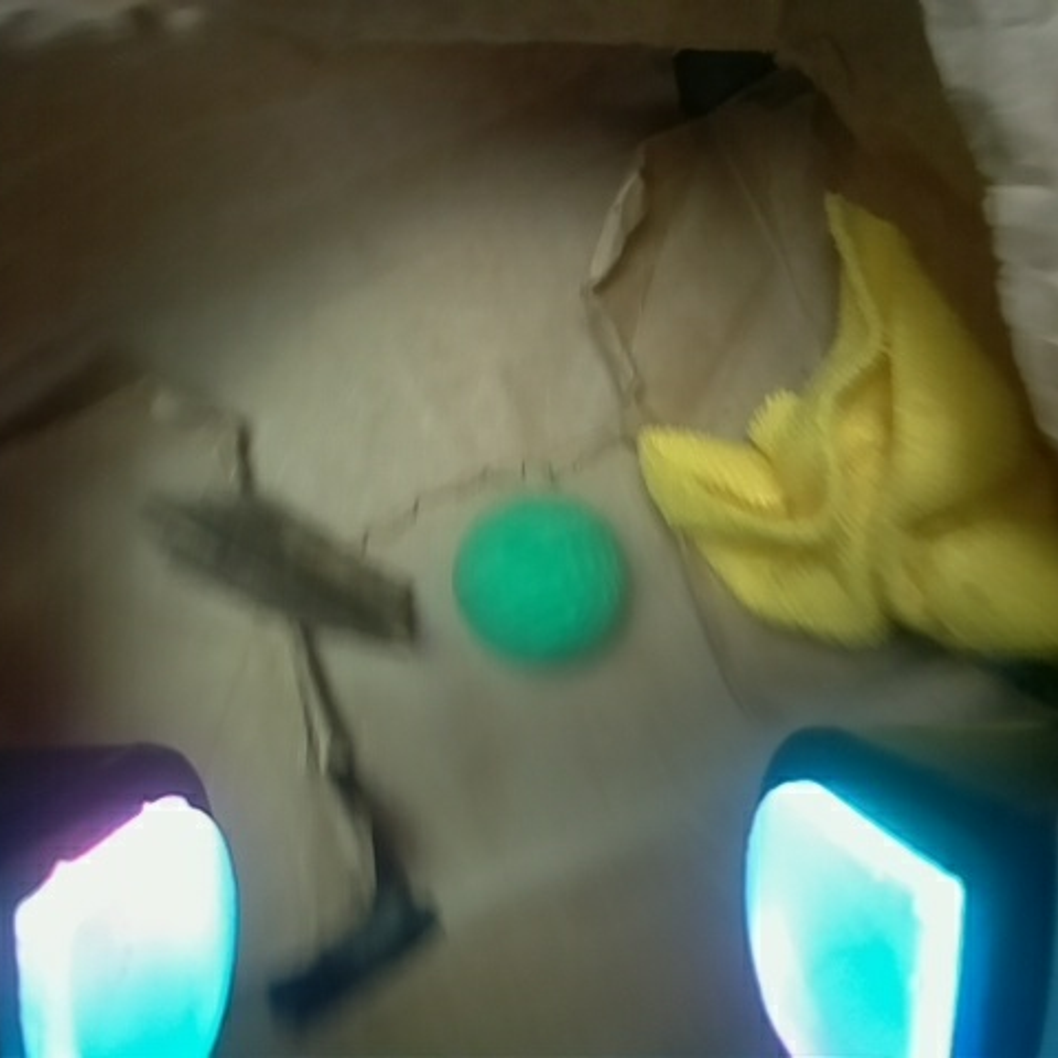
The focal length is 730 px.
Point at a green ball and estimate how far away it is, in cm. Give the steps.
Position in the image: (541, 578)
Edge pixels: (462, 608), (623, 554)
Size in pixels = sqrt((623 - 462)**2 + (608 - 554)**2) = 170 px
Physical size ~ 4.2 cm
Depth = focal length * physical size / size in pixels = 730 * 4.2 / 170 = 18.0 cm
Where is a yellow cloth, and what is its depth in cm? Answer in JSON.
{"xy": [893, 497], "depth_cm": 13.9}
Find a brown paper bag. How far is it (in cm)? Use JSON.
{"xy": [344, 133], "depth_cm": 16.6}
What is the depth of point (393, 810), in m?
0.19
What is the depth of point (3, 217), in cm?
14.8
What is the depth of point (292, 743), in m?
0.18
